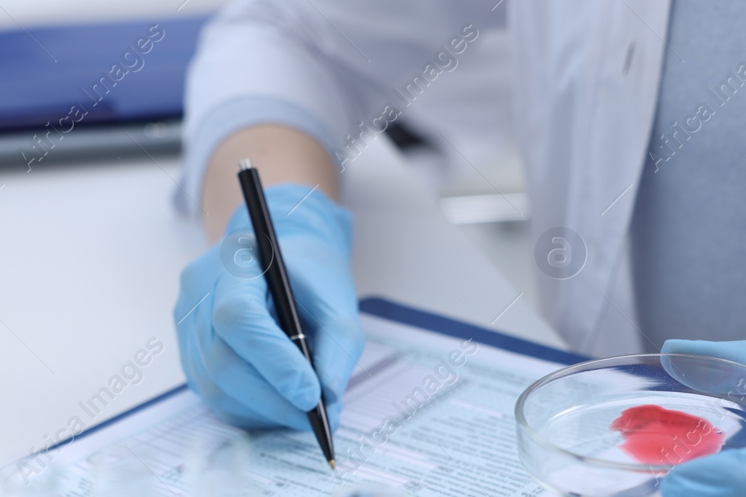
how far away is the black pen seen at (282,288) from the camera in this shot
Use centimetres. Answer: Approximately 70.0 cm.
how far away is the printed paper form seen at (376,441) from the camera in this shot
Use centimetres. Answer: Approximately 68.1 cm.
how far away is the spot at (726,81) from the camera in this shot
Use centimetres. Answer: Approximately 80.0 cm.
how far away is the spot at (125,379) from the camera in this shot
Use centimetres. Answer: Approximately 74.8 cm.
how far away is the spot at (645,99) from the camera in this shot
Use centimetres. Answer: Approximately 82.3 cm.
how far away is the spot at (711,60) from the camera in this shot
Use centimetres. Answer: Approximately 80.4 cm.
